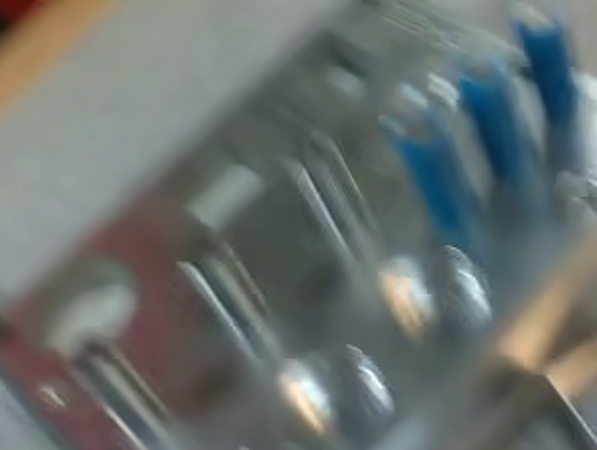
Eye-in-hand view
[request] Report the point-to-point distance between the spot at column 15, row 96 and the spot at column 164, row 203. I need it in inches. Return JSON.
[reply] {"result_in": 9.0}
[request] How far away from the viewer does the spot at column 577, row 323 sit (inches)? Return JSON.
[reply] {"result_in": 17.6}
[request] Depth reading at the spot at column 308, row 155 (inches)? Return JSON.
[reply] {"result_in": 17.8}
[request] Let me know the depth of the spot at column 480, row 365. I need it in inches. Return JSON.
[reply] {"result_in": 16.7}
